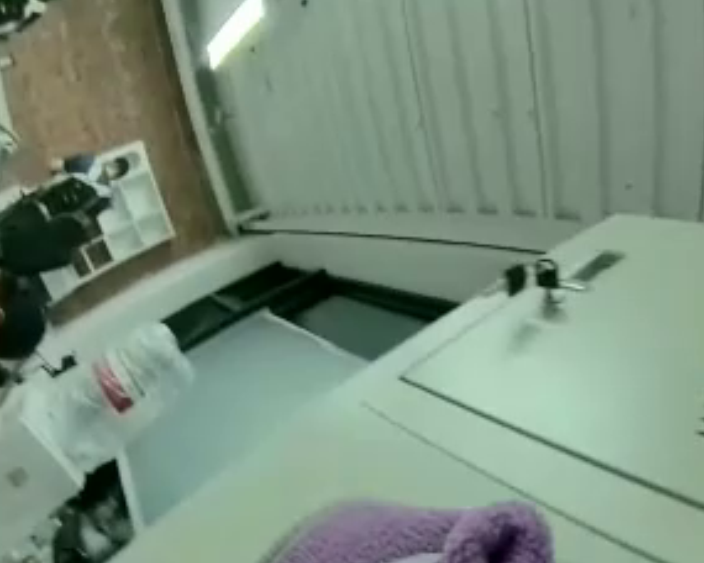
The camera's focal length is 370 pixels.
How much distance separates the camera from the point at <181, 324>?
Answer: ~3.71 m.
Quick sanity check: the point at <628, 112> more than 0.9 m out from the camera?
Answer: Yes.
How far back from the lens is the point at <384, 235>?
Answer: ~2.58 m.
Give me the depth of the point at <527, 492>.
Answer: ~0.13 m.
